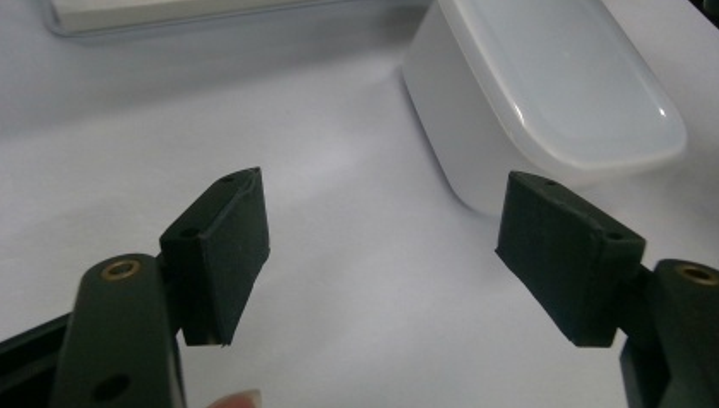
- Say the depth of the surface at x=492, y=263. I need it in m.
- Estimated at 0.190 m.
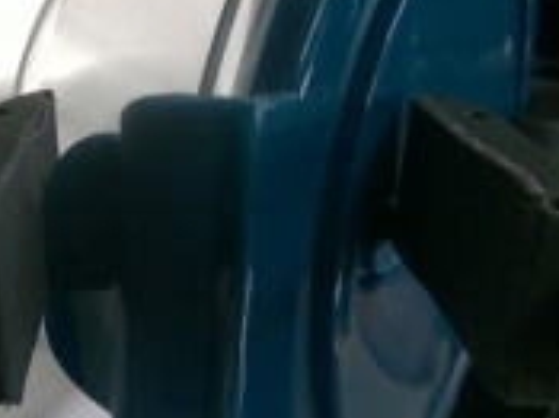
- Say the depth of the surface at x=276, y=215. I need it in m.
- Estimated at 0.090 m.
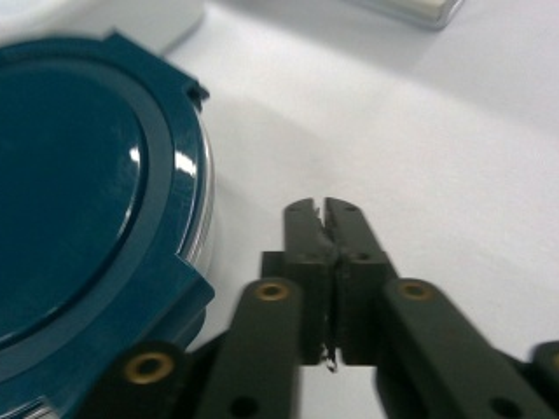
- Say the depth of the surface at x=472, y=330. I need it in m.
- Estimated at 0.061 m.
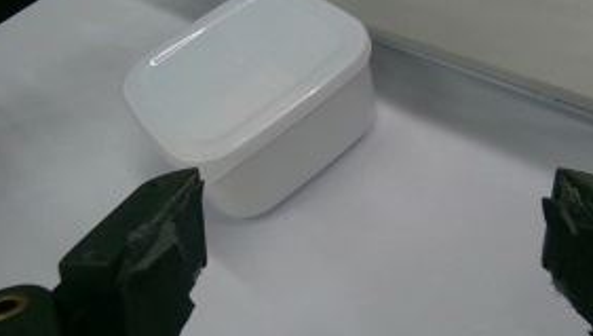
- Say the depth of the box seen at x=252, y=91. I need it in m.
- Estimated at 0.236 m.
